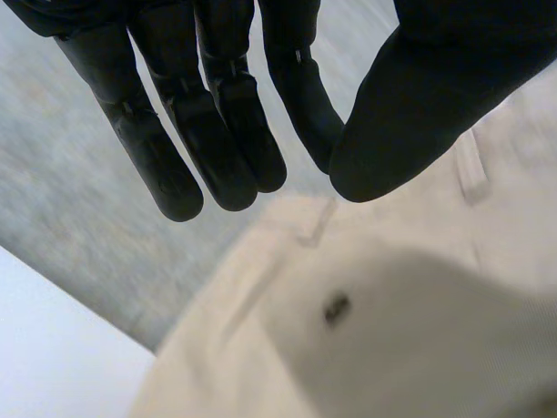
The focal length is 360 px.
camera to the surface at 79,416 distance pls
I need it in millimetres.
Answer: 372
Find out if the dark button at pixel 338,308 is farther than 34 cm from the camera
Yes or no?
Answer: no
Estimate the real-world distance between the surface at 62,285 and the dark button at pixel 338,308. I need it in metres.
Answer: 0.41
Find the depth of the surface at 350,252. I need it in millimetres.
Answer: 224
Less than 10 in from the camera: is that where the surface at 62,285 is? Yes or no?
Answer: no
